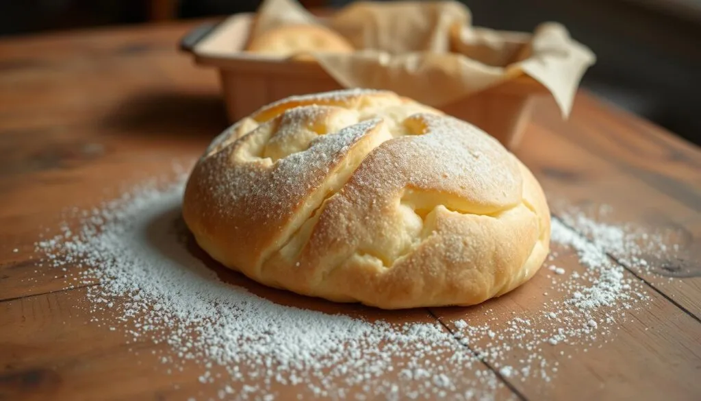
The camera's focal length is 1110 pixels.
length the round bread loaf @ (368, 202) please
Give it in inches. 7.5in
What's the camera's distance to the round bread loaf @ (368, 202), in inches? 22.5in
